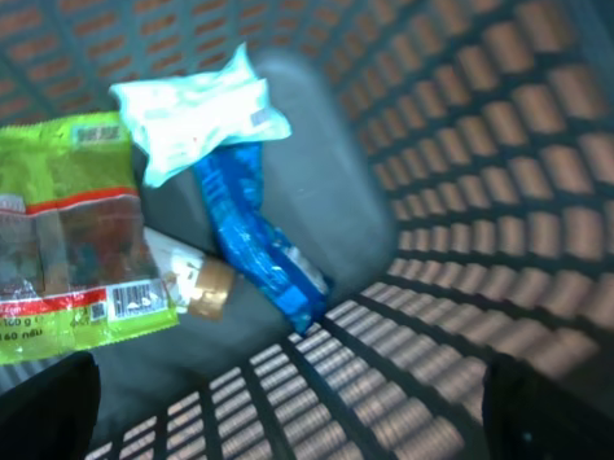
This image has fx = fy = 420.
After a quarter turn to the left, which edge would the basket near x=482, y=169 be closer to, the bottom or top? top
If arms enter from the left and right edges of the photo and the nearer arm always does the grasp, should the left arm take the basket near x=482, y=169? no
